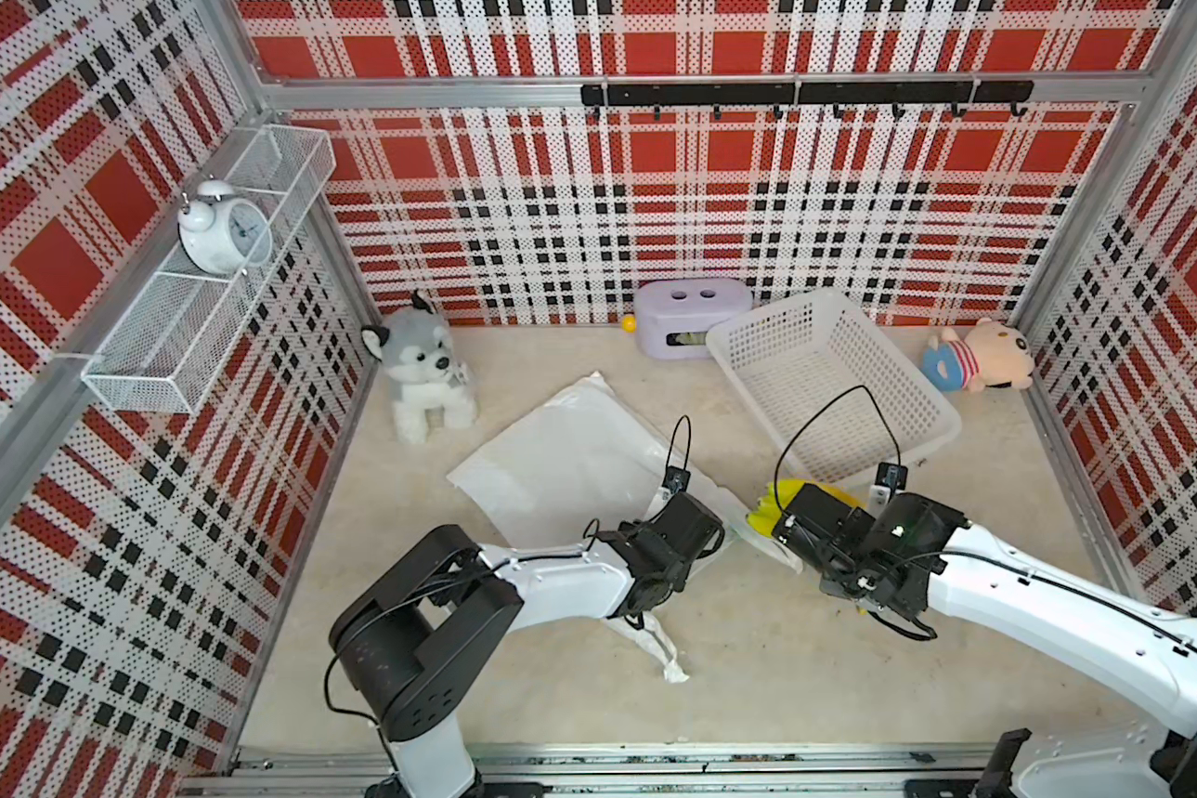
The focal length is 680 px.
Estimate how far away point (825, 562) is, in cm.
61.6
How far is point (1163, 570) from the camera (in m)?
0.930
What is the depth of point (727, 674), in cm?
85.9
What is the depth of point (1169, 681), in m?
0.422
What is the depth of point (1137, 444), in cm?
97.9
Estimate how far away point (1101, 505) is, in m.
1.062
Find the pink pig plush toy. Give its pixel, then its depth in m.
(988, 355), 1.105 m
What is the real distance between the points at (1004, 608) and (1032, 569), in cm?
3.6
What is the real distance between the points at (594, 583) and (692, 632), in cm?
33.3
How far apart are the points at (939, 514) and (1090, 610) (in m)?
0.122
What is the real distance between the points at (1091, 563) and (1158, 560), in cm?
8.2
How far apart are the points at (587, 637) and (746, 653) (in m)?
0.206
